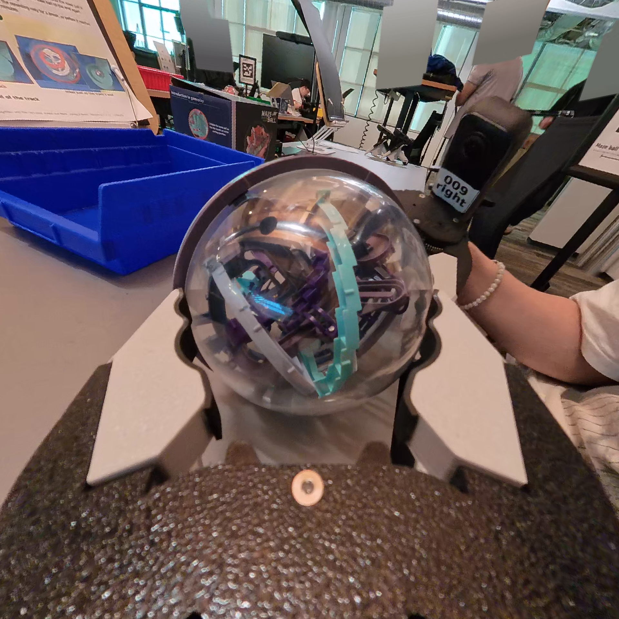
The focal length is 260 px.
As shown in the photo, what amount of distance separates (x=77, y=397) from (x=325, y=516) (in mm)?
74

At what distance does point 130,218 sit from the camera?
265mm

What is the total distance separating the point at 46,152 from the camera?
1.108 ft

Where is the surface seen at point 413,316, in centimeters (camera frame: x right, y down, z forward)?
(5.2, 0.4, 13.0)

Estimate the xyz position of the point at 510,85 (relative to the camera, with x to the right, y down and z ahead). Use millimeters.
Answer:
(1702, -1902, 2203)

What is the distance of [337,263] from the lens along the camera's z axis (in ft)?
0.372

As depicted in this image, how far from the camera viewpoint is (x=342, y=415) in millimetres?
212

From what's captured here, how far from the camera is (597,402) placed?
264mm

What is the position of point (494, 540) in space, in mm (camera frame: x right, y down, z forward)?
(31, 39, 44)

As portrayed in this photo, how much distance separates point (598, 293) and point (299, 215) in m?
0.384

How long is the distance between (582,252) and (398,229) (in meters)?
4.667

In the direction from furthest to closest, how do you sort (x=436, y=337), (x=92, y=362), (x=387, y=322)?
(x=92, y=362) > (x=387, y=322) > (x=436, y=337)

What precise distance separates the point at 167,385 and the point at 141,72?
244.0 cm

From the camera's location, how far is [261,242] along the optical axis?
0.394ft

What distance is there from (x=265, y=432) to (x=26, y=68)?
1.760 ft

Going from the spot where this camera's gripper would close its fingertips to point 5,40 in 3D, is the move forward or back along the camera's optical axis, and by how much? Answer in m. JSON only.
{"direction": "forward", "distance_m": 0.164}

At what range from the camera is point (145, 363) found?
0.082m

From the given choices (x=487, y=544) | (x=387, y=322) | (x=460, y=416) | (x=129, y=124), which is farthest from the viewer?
(x=129, y=124)

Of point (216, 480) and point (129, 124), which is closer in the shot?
point (216, 480)

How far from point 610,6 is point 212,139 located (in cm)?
590.9

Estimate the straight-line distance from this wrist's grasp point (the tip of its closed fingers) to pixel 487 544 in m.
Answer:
0.125

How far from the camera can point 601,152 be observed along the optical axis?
55.8 cm

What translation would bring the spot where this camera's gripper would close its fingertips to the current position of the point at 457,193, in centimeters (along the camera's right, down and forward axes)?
(13.3, -9.0, 8.0)

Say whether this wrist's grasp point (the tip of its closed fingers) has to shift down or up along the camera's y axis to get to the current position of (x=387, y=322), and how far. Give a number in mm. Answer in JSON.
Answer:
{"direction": "down", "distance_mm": 21}

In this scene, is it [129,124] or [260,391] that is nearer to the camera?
[260,391]

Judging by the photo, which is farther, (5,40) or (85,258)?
(5,40)

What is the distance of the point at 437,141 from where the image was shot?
12.588 ft
